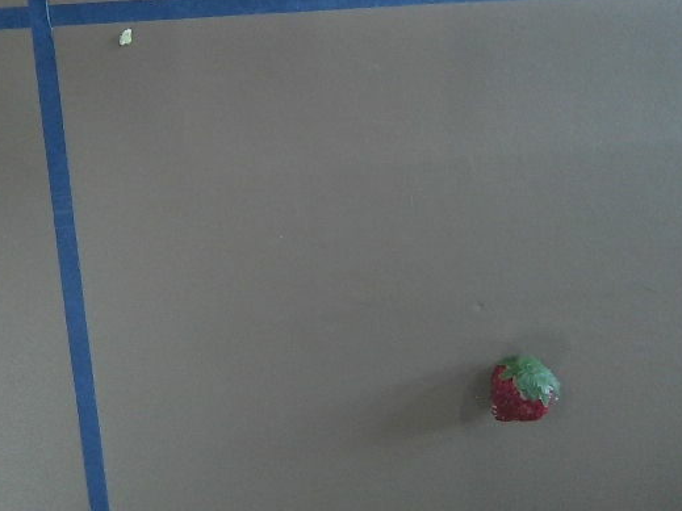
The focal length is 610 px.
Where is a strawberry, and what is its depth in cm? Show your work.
Pixel: (523, 385)
Edges: (492, 388), (559, 388)
Apparent size = 559 - 492 = 67 px
Actual size: about 3.2 cm
Depth = focal length * actual size / apparent size = 610 * 3.2 / 67 = 29.1 cm
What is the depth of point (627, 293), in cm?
32.3
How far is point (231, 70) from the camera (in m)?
0.293
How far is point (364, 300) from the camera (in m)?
0.313
